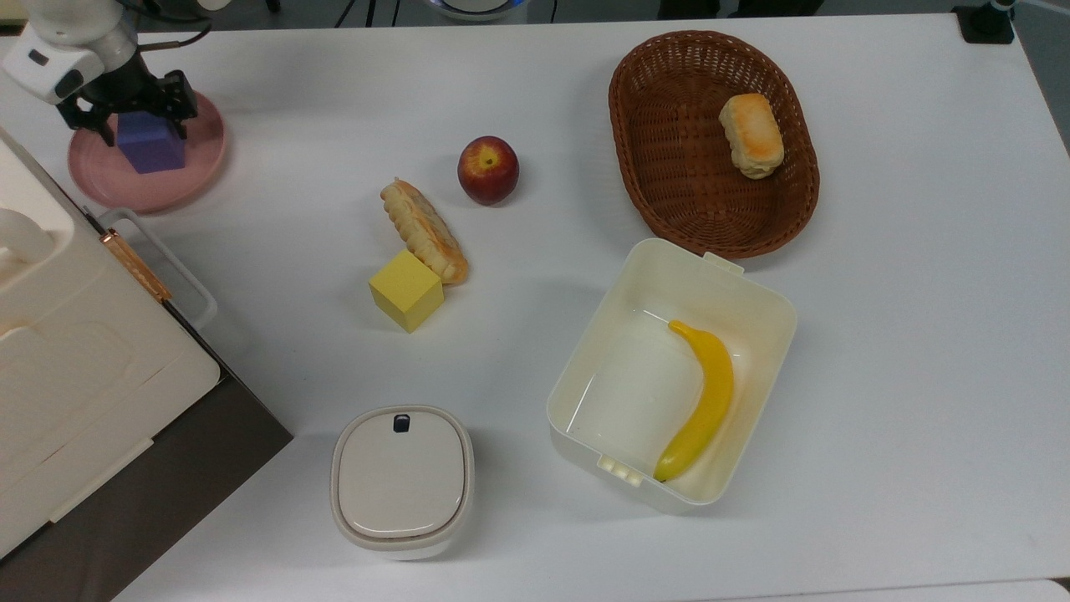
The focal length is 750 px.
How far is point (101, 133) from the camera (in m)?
0.91
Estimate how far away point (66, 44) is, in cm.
73.3
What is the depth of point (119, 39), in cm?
76.4
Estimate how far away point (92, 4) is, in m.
0.71
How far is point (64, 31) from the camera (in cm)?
72.1
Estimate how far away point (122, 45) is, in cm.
77.1
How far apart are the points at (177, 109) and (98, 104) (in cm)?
8.5
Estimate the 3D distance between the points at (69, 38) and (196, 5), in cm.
13.1
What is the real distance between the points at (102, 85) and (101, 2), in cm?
11.0
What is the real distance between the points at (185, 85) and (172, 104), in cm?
4.3
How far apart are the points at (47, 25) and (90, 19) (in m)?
0.04
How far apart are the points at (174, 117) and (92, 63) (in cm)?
15.5
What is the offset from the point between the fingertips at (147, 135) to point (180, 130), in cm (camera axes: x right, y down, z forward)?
4.8, -0.4, -1.1
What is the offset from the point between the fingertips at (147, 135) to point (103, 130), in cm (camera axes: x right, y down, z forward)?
-3.2, 0.3, -4.3
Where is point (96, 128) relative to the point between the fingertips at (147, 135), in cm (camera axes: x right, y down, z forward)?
-3.3, 0.3, -5.4
